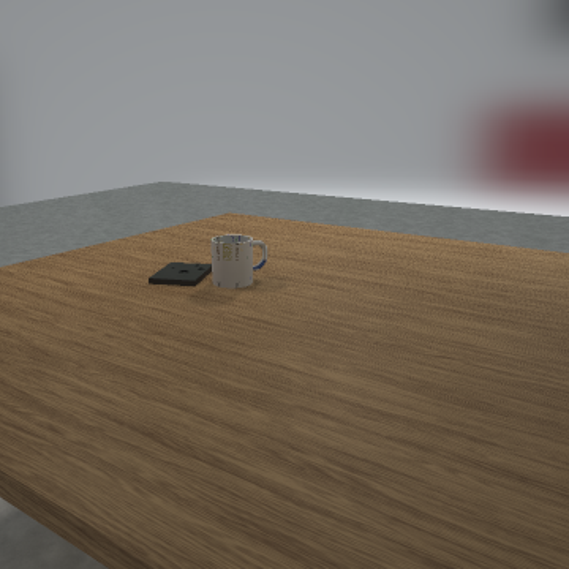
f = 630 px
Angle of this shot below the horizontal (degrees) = 16
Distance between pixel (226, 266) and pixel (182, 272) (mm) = 118
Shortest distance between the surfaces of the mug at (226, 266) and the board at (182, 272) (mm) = 22
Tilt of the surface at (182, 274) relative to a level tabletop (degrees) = 2
